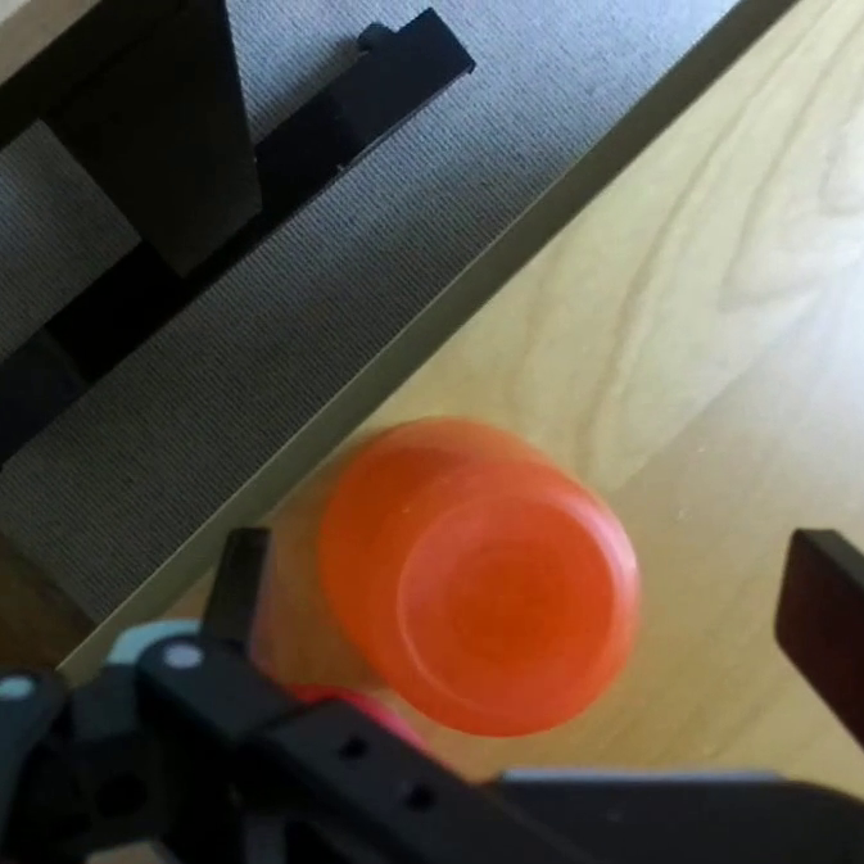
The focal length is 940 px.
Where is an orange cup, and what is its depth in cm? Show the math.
Position in the image: (473, 547)
Endpoints: (392, 686), (558, 470)
Apparent size = √((558 - 392)² + (686 - 470)²) = 272 px
Real size ≈ 5.4 cm
Distance from the camera = focal length · real size / apparent size = 940 · 5.4 / 272 = 18.7 cm
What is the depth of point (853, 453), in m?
0.273
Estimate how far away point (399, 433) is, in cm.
26.2
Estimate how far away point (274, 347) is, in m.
1.019
